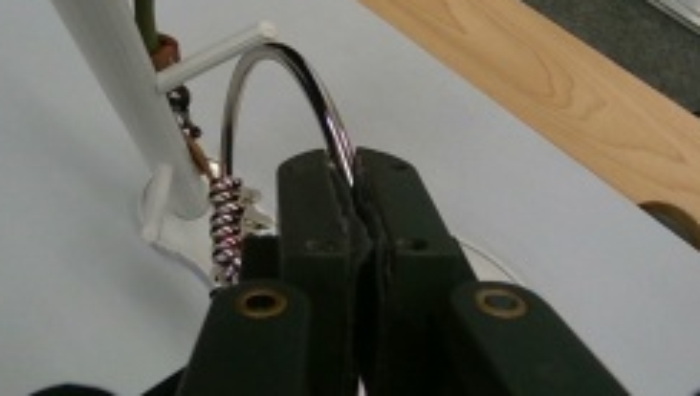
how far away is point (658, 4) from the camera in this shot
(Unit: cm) 119.6 cm.
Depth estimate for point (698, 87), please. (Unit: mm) 1143 mm.
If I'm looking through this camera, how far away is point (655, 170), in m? 0.392 m.
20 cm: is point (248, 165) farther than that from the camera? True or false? True.
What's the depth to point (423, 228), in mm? 88 mm.
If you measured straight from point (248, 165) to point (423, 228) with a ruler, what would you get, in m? 0.280 m.
